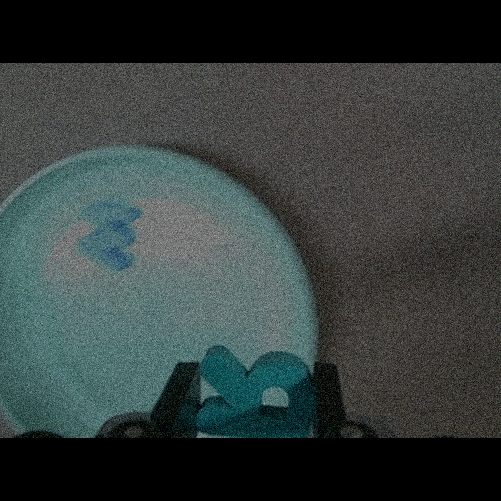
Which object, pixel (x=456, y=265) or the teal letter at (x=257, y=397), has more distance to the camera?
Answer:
Pixel (x=456, y=265).
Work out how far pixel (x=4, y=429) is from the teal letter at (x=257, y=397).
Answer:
0.268 m.
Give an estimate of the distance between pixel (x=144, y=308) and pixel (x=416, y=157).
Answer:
0.177 m.
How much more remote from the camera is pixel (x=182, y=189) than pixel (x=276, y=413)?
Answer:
0.128 m.
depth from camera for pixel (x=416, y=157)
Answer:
0.267 m.
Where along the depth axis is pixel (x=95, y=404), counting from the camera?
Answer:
0.328 m.
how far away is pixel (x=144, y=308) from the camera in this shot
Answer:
0.309 m.
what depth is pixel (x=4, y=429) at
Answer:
0.352 m.
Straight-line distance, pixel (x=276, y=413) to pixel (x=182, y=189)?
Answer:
0.158 m.
